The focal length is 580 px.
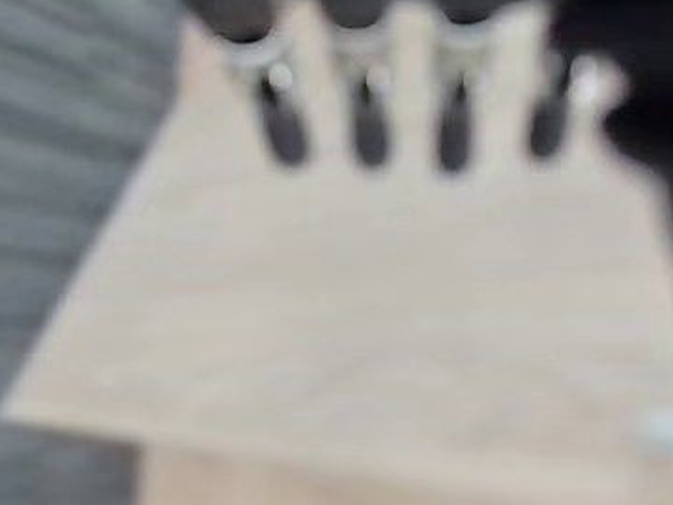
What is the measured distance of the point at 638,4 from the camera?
0.208ft

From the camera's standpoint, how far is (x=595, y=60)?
7.2 cm

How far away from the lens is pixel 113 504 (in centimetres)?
68.4

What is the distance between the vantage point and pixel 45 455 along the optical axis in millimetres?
624

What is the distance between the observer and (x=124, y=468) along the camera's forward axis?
0.684 metres

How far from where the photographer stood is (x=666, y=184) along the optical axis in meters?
0.070

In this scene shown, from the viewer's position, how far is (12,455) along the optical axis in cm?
60.3

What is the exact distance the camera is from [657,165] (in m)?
0.068
